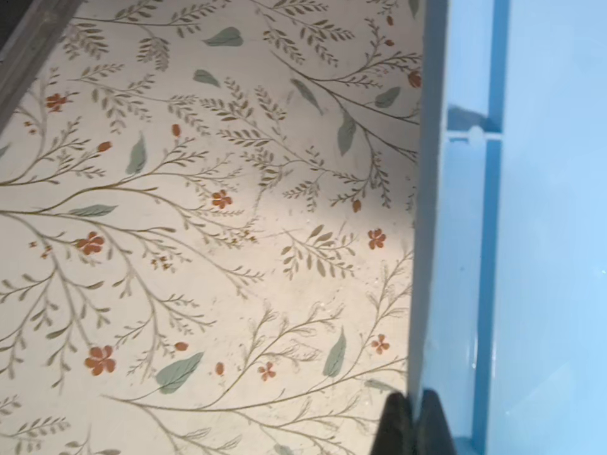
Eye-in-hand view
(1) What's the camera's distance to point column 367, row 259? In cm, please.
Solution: The depth is 36.1 centimetres.
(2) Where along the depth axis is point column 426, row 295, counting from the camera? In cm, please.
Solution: Close to 8.9 centimetres.
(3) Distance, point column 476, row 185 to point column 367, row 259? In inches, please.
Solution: Straight line: 10.7 inches.
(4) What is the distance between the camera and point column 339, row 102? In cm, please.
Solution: Point column 339, row 102 sits about 38.0 centimetres away.
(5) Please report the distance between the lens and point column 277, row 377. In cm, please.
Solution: 34.7 centimetres.
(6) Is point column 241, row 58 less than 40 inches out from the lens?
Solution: yes
